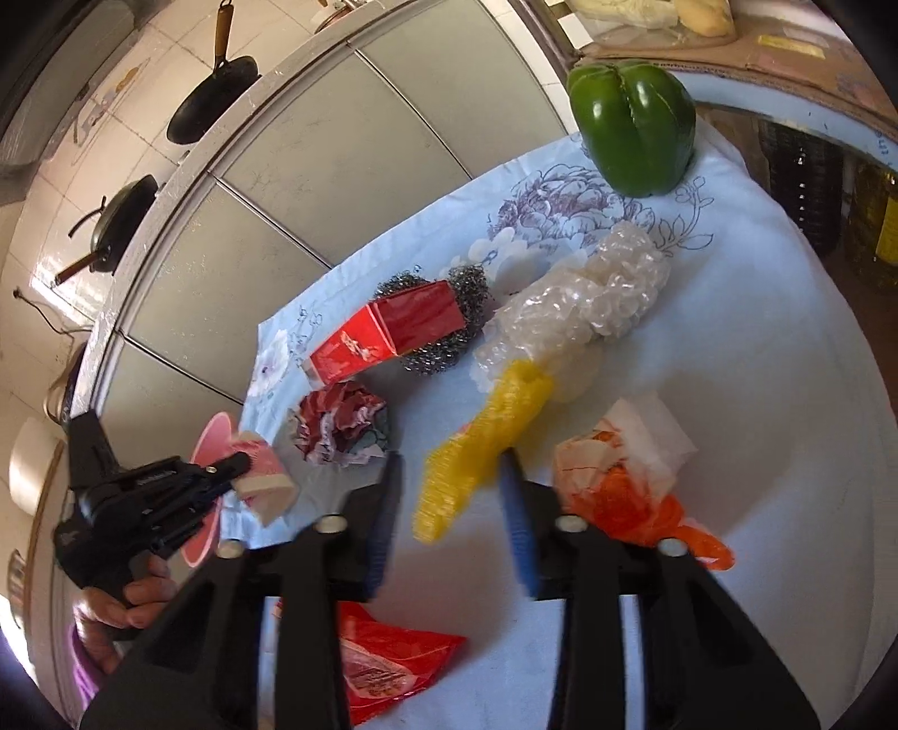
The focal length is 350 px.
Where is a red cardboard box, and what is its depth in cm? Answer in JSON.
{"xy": [400, 323], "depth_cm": 13.3}
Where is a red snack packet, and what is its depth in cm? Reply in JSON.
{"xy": [388, 662], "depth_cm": 10.0}
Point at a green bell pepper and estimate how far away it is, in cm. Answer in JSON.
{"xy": [634, 115], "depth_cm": 12.1}
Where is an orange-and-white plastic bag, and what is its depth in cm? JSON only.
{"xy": [615, 477], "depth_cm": 9.1}
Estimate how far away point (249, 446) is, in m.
0.258
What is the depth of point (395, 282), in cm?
21.1
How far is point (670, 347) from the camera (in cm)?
13.1
